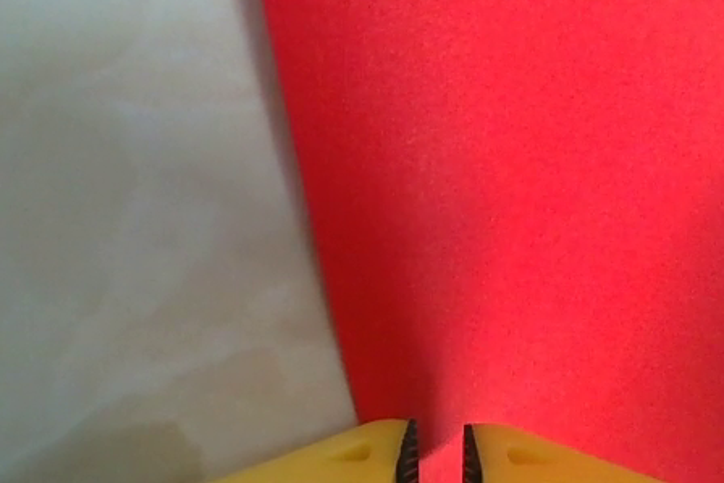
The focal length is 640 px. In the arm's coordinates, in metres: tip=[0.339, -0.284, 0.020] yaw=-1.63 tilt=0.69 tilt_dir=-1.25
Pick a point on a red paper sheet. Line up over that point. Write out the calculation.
Red paper sheet: pixel (513, 12)
Where the gripper would land: (422, 438)
Gap right in the image ≈ 0.015 m
Gap up in the image ≈ 0.063 m
Image right, in the arm's axes = (cos(yaw), sin(yaw)) = (cos(-1.63), sin(-1.63)) = (-0.059, -0.998)
Image up, in the arm's axes = (-sin(yaw), cos(yaw)) = (0.998, -0.059)
Move = gap right * image right + gap up * image up = 0.015 * (-0.059, -0.998) + 0.063 * (0.998, -0.059) = (0.062, -0.019) m
Goal = tip + move = (0.339, -0.284) + (0.062, -0.019) = (0.401, -0.303) m
Distance to move = sqrt(0.062^2 + (-0.019)^2) = 0.065 m
Already lined up (within 0.02 m)? 0.065 >= 0.02, so no
